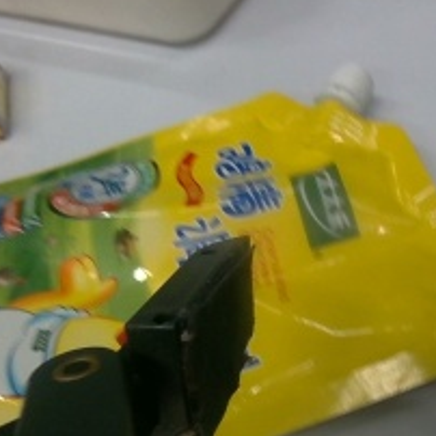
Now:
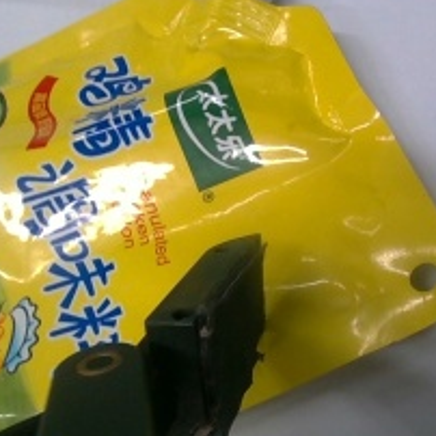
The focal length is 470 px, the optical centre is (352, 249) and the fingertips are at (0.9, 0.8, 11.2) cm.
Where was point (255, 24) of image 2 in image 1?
[353, 133]
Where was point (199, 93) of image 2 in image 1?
[317, 179]
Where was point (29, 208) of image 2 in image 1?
[183, 250]
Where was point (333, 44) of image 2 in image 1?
[413, 153]
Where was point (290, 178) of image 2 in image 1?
[381, 247]
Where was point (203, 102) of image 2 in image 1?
[321, 186]
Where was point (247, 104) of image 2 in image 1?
[351, 190]
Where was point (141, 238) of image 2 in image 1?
[266, 281]
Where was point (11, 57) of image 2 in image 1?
[154, 134]
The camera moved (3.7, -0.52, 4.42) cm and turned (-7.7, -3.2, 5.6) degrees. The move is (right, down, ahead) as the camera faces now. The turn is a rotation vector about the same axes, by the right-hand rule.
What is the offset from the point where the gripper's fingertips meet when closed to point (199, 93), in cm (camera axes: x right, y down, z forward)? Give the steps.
In image 1: (317, 179)
Lens distortion: small
Without the rotation = (317, 179) rotated by (7.7, 3.2, -5.6) degrees = (333, 116)
Parallax in x = 333 - 199 = 134 px
Pixels from centre = 333 - 352 = -19 px
Depth = (focal length · move right - pixels from centre · move ahead) / parallax = (470 · 3.7 - (-19) · 4.42) / 134 = (1739 - (-83.98)) / 134 = 1822.98 / 134 = 13.6 cm
Right of the camera = (x - centre x) · depth / focal length = (199 - 352) · 13.6 / 470 = -4.4 cm
Down from the camera = (y - centre y) · depth / focal length = (93 - 249) · 13.6 / 470 = -4.5 cm
From the fingertips = (right, down, depth) - fingertips = (-4.4, -4.5, 13.6) - (0.9, 0.8, 11.2) = (-5.3, -5.3, 2.4) cm
Is that point where the fingertips would close? no
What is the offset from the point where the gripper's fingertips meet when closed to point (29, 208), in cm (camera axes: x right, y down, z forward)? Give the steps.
In image 1: (183, 250)
Lens distortion: small
Without the rotation = (183, 250) rotated by (7.7, 3.2, -5.6) degrees = (209, 202)
Parallax in x = 209 - 29 = 180 px
Pixels from centre = 209 - 352 = -143 px
Depth = (focal length · move right - pixels from centre · move ahead) / parallax = (470 · 3.7 - (-143) · 4.42) / 180 = (1739 - (-632.06)) / 180 = 2371.06 / 180 = 13.2 cm
Right of the camera = (x - centre x) · depth / focal length = (29 - 352) · 13.2 / 470 = -9.1 cm
Down from the camera = (y - centre y) · depth / focal length = (208 - 249) · 13.2 / 470 = -1.2 cm
From the fingertips = (right, down, depth) - fingertips = (-9.1, -1.2, 13.2) - (0.9, 0.8, 11.2) = (-10.0, -2.0, 2.0) cm
Is that point where the fingertips would close? no
